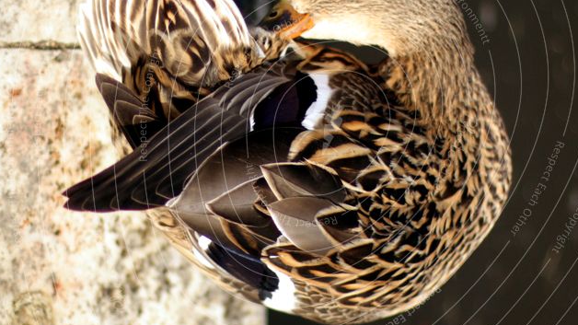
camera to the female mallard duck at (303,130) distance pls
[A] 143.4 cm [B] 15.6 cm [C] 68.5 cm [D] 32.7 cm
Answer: C
